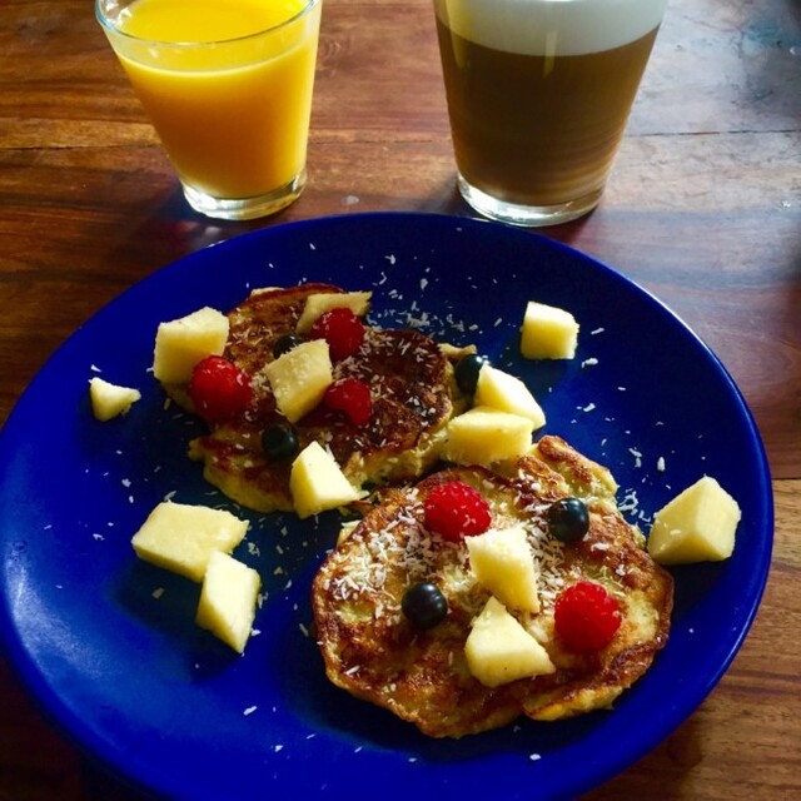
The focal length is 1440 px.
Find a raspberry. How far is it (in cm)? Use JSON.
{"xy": [586, 617], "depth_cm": 42.3}
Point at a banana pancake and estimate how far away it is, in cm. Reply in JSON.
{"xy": [439, 650], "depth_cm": 43.4}
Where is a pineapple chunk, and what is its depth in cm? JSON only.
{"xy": [187, 537], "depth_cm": 45.9}
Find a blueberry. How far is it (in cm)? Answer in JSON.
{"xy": [424, 605], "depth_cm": 43.2}
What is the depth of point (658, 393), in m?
0.49
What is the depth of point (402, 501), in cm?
46.9
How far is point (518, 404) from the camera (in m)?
0.49
